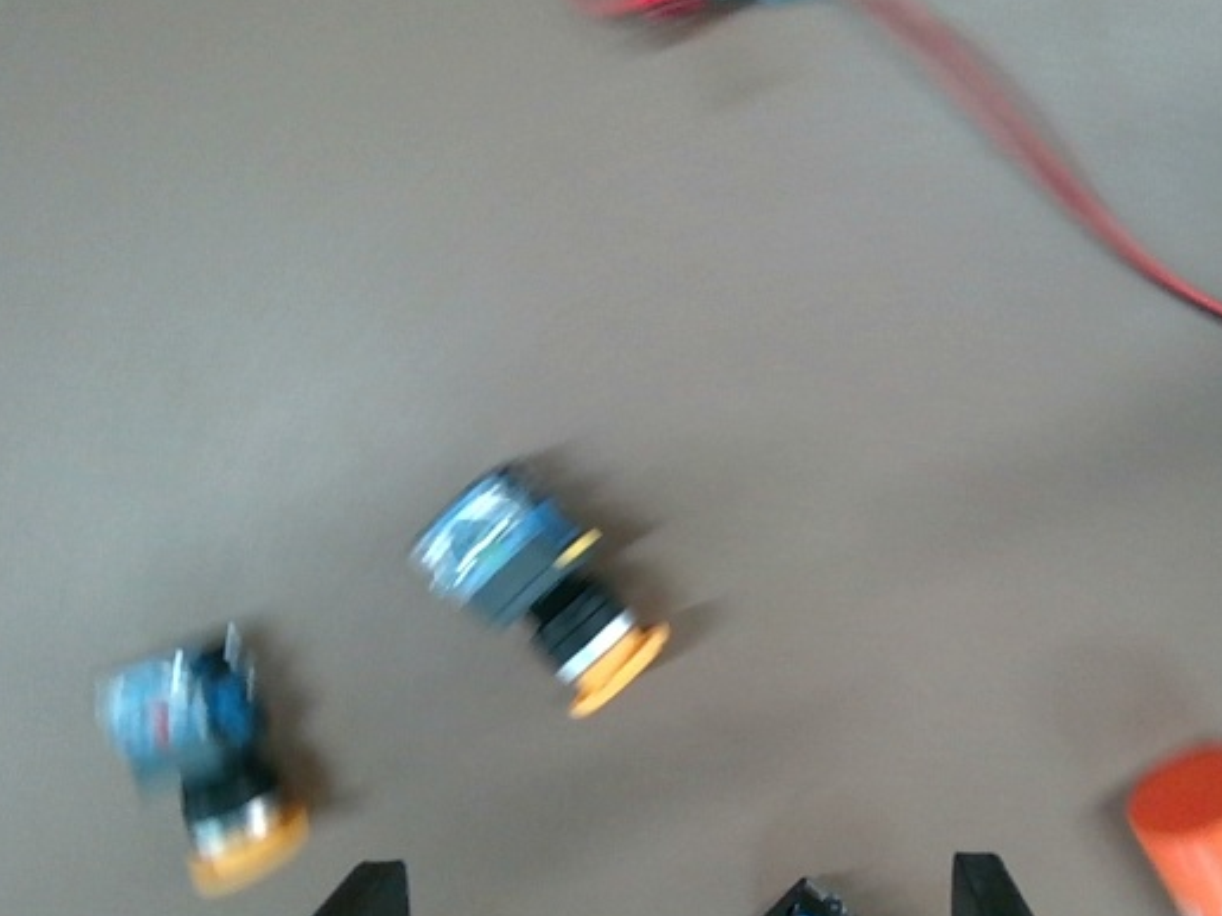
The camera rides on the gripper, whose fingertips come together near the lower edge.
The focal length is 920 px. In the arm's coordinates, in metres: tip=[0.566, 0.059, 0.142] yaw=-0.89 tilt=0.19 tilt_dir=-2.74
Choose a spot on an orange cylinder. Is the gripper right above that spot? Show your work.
Orange cylinder: pixel (1216, 827)
Spot straight below the gripper: (737, 596)
Gap right in the picture ≈ 0.149 m
Gap up in the picture ≈ -0.064 m
Picture right, in the arm's axes = (cos(yaw), sin(yaw)) = (cos(-0.89), sin(-0.89)) = (0.629, -0.777)
Picture up, in the arm's axes = (-sin(yaw), cos(yaw)) = (0.777, 0.629)
Move = gap right × picture right + gap up × picture up = 0.149 × (0.629, -0.777) + (-0.064) × (0.777, 0.629) = (0.044, -0.156) m
New position = tip + move = (0.566, 0.059) + (0.044, -0.156) = (0.610, -0.097) m
Distance to move = √(0.044² + (-0.156)²) = 0.162 m
Lined up (within 0.02 m)? 0.162 ≥ 0.02, so no
